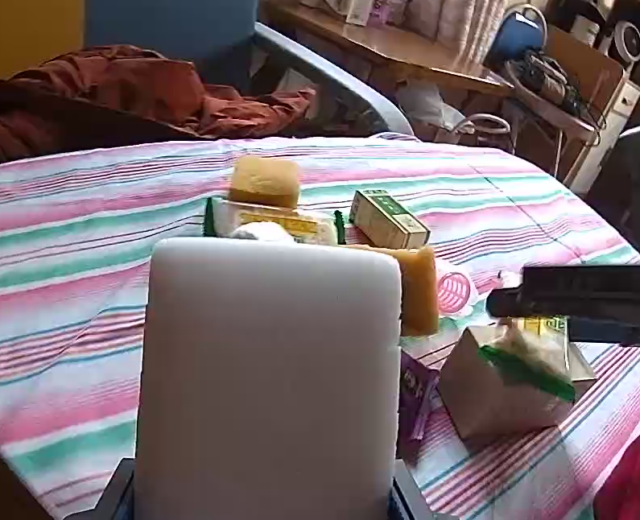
**Question:** What's the as-the-crow-flies distance from the spot at pixel (309, 271) to the spot at pixel (336, 338) (metres)?
**Answer:** 0.016

**Question:** Quick one: the spot at pixel (476, 279) nearer the lens than the white block at (268, 443)? Reply YES or NO.
**Answer:** NO

**Question:** Give me the range from the camera to the spot at pixel (460, 6). I need it in metres.
**Answer:** 1.383

